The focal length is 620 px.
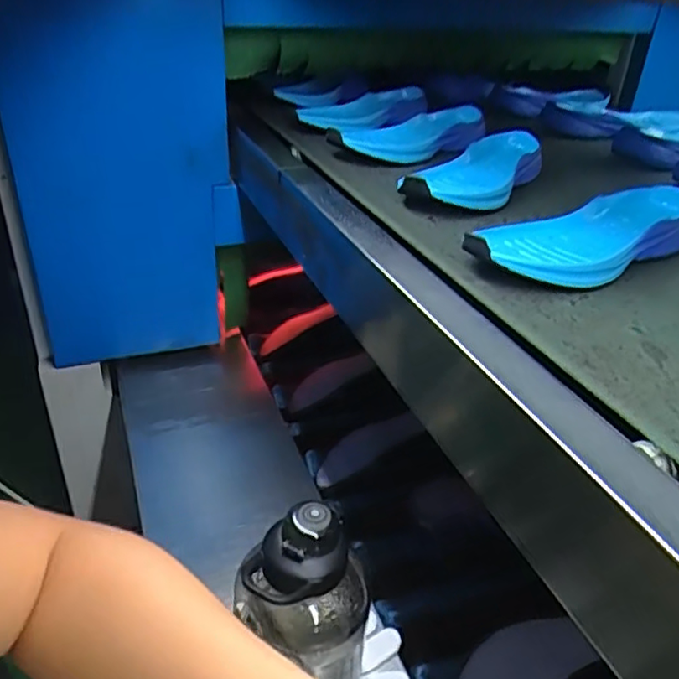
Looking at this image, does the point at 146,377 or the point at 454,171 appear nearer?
the point at 454,171

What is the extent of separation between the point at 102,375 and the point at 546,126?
839 millimetres

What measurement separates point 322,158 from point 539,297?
16.12 inches

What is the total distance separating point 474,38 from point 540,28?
0.133 m

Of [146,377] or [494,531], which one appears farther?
[146,377]

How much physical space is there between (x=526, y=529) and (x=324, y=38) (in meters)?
0.724

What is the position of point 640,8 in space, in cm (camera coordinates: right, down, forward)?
(53.6, -58.8, 110.4)

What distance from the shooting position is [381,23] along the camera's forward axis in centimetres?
92.1

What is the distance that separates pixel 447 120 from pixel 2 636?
822mm

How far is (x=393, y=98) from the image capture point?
100.5 centimetres

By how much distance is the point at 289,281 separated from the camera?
1.273 m

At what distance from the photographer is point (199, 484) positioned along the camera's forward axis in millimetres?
904

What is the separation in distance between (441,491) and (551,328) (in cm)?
40.8

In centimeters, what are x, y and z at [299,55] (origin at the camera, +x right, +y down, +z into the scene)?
(-5.9, -42.2, 92.3)

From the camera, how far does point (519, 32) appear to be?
41.97 inches

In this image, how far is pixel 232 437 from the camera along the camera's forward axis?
93.1cm

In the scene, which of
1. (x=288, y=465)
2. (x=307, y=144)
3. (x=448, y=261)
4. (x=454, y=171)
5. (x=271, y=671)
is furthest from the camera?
(x=288, y=465)

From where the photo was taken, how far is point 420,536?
2.623ft

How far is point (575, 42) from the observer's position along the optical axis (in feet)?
3.708

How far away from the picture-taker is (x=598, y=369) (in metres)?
0.425

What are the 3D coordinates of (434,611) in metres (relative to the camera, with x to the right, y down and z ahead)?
(0.115, 0.329, 0.750)

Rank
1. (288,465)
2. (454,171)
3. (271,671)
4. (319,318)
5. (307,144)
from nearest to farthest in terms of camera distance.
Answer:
(271,671), (454,171), (307,144), (288,465), (319,318)
